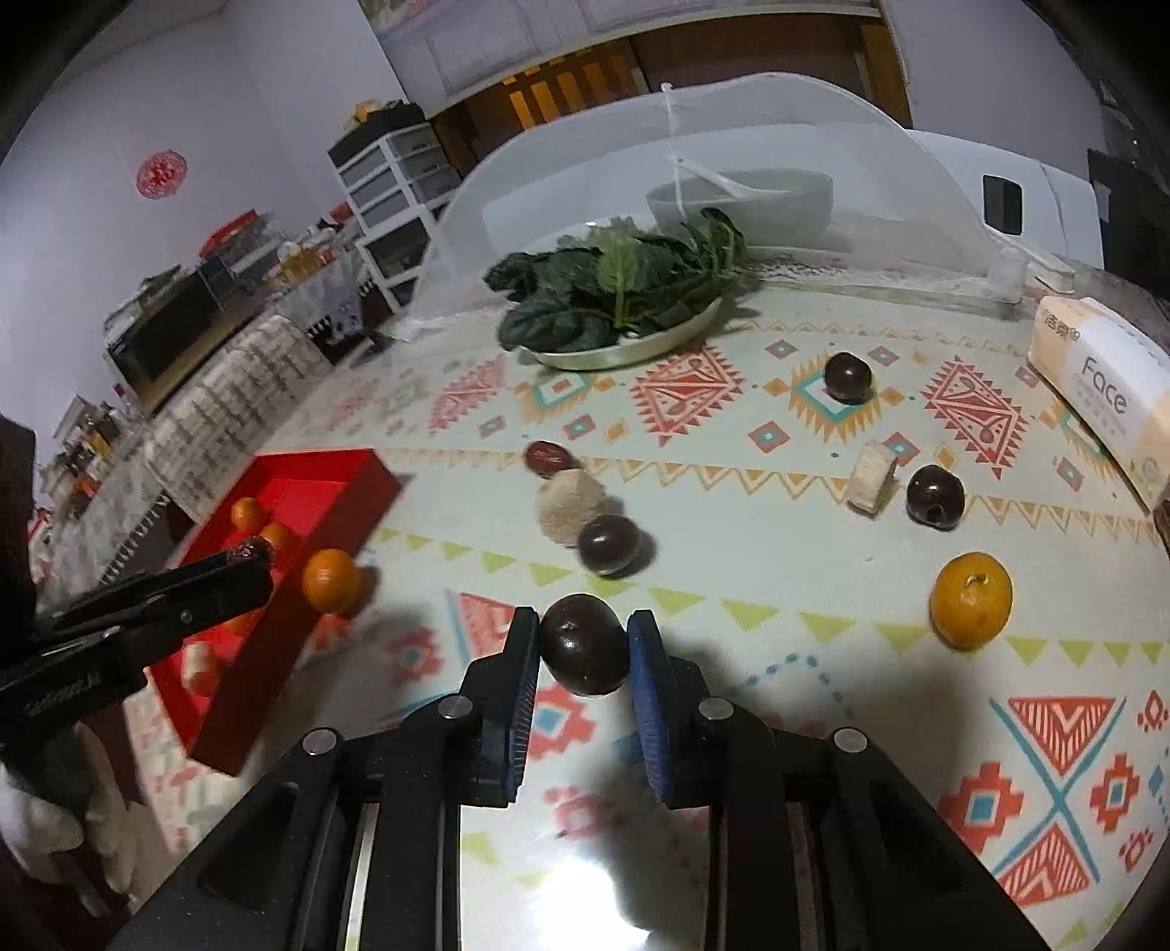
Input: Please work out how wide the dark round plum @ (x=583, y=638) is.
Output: 2 centimeters or so.
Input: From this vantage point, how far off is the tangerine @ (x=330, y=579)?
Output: Looks like 21 centimeters.
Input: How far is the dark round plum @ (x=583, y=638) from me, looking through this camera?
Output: Roughly 11 centimeters.
